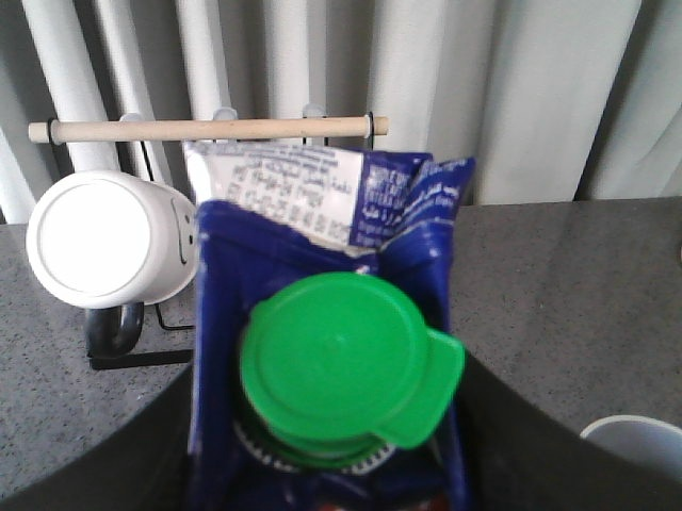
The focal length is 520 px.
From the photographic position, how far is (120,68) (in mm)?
468

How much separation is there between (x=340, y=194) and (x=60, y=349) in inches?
16.81

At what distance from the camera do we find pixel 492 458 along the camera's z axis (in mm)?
77

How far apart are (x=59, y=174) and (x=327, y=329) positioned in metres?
0.57

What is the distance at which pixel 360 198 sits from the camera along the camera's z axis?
9.3 centimetres

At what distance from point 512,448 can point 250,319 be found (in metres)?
0.04

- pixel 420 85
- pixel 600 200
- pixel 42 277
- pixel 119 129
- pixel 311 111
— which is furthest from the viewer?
pixel 600 200

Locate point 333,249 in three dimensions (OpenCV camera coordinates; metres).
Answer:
(-0.002, 0.003, 0.093)

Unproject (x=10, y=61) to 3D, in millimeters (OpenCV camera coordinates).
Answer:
(-304, -157, 482)

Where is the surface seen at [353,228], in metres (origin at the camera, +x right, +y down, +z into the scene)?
(0.002, -0.001, 0.093)

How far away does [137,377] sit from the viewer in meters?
0.41

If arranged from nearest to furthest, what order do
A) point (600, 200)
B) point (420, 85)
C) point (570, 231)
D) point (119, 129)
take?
point (119, 129)
point (420, 85)
point (570, 231)
point (600, 200)

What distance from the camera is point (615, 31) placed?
0.49 m

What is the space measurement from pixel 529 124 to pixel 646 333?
0.785ft

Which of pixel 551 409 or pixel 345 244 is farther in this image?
pixel 551 409

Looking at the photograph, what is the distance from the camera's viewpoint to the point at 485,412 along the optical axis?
0.08 metres

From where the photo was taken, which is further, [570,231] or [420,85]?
[570,231]

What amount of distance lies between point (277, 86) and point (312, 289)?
0.45 m

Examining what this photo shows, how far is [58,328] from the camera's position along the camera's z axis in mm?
454

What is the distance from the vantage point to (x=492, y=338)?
17.70 inches

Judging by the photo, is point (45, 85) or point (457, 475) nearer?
point (457, 475)

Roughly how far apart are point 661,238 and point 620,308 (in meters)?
0.14

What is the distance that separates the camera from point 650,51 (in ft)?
1.75
